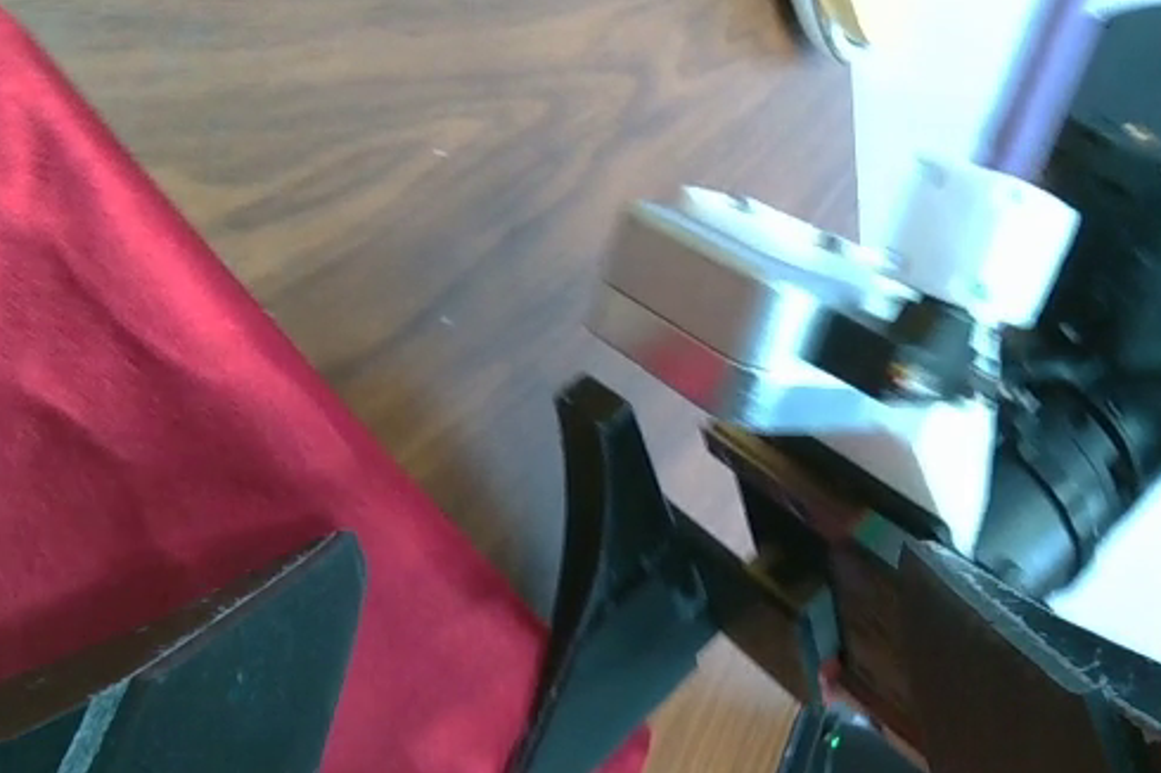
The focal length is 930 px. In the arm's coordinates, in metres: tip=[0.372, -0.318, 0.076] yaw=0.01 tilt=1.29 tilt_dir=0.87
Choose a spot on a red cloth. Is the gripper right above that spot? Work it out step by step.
Red cloth: pixel (122, 444)
Going straight down, the gripper lands at: (333, 531)
Gap right in the image: about -0.041 m
Gap up in the image: about 0.018 m
Image right, in the arm's axes = (cos(yaw), sin(yaw)) = (cos(0.01), sin(0.01)) = (1.000, 0.010)
Image up, in the arm's axes = (-sin(yaw), cos(yaw)) = (-0.010, 1.000)
Move = gap right * image right + gap up * image up = -0.041 * (1.000, 0.010) + 0.018 * (-0.010, 1.000) = (-0.041, 0.018) m
New position = tip + move = (0.372, -0.318) + (-0.041, 0.018) = (0.331, -0.300) m
Distance to move = sqrt((-0.041)^2 + 0.018^2) = 0.045 m
Lined up (within 0.02 m)? 0.045 >= 0.02, so no
